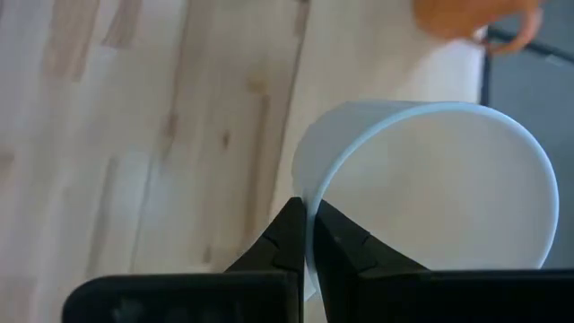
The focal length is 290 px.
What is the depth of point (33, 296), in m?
0.302
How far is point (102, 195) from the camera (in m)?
0.327
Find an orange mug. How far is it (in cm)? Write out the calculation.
Pixel: (449, 18)
Edge pixels: (420, 26), (539, 26)
Size in the image = 539 - 420 = 119 px
Physical size ≈ 9.6 cm
Distance from the camera = focal length · physical size / size in the image = 290 · 9.6 / 119 = 23.4 cm
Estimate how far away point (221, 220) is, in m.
0.360
